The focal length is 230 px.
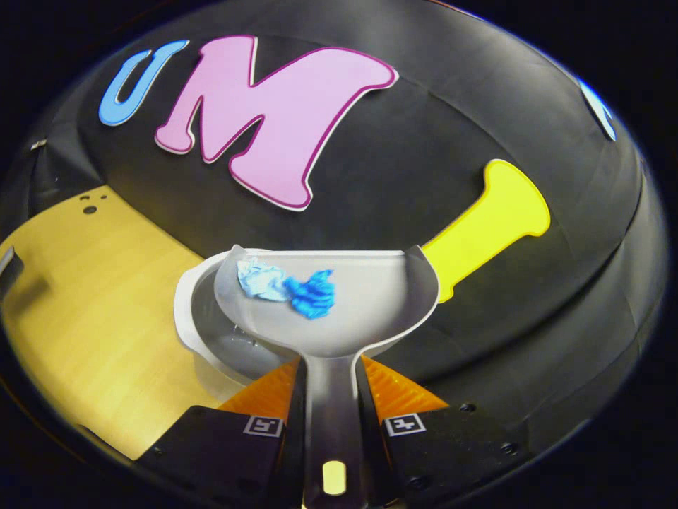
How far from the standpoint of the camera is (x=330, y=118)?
0.755ft

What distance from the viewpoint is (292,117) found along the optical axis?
23.5 cm

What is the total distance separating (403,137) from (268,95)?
7.38 inches

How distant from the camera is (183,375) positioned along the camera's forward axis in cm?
25.0

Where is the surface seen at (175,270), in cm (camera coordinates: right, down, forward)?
(-35.9, 3.7, 40.1)

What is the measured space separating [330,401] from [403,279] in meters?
0.155

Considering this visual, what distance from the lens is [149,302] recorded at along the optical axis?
0.998ft

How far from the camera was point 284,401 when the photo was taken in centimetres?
8.1

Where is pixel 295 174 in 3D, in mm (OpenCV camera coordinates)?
(-58, -123, 287)

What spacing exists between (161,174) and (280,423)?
19.50 inches

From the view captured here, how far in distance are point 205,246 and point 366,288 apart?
14.92 inches

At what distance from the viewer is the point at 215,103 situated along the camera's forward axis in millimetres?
226

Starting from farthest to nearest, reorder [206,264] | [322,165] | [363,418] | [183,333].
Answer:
1. [322,165]
2. [206,264]
3. [183,333]
4. [363,418]

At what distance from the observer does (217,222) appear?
367mm

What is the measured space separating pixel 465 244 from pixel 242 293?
0.298 metres

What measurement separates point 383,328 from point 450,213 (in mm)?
196

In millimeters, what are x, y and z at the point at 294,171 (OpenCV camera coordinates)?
(-59, -128, 283)

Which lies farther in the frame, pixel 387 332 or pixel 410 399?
pixel 387 332

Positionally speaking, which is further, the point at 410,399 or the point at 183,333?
the point at 183,333

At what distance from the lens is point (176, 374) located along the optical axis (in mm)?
242

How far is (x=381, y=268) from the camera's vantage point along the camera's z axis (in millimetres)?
229

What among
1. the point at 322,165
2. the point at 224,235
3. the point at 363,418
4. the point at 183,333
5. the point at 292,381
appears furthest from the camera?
the point at 224,235

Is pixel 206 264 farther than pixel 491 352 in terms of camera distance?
No
